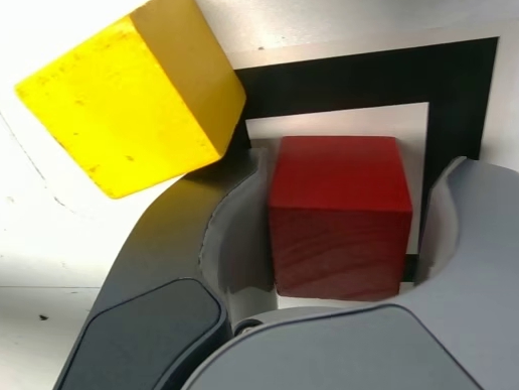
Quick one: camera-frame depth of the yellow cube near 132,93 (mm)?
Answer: 96
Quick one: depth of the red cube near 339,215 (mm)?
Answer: 109
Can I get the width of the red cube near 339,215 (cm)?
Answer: 3.9
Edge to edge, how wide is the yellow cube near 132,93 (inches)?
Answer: 2.2
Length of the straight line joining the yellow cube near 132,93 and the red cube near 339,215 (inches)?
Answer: 2.5
